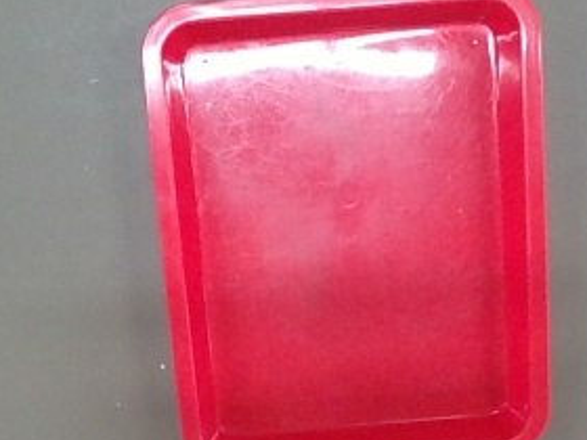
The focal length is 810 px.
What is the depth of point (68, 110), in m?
0.57
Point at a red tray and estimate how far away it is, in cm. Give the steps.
Location: (351, 137)
Edge pixels: (164, 246), (544, 213)
Size in the image = √((544 - 164)² + (246 - 213)²) = 381 px
Actual size ≈ 26.4 cm
Distance = focal length × actual size / size in the image = 810 × 26.4 / 381 = 56.1 cm
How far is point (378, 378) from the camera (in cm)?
60.4
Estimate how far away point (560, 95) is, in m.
0.57
